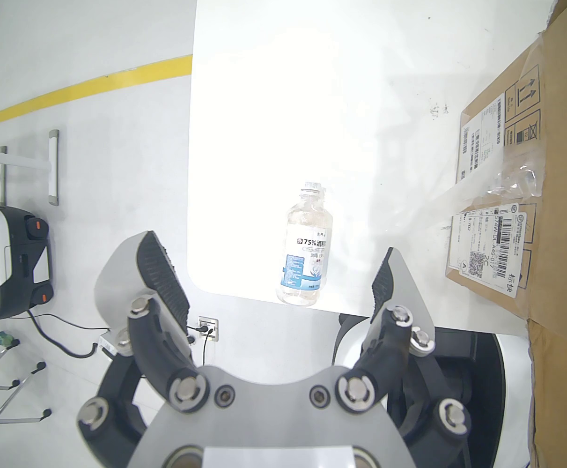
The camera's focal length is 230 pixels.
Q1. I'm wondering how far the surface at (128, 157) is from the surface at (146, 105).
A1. Looks like 28.7 cm.

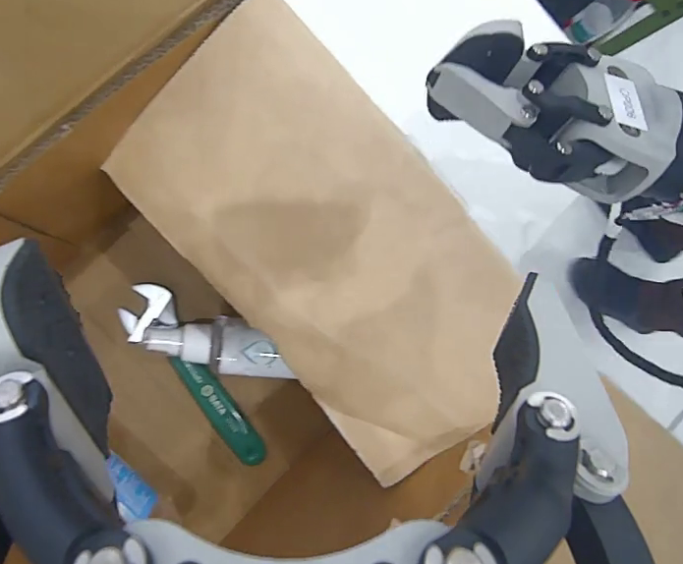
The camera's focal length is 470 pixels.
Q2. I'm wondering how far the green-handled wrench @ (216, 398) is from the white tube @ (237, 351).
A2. Looks like 4.6 cm.

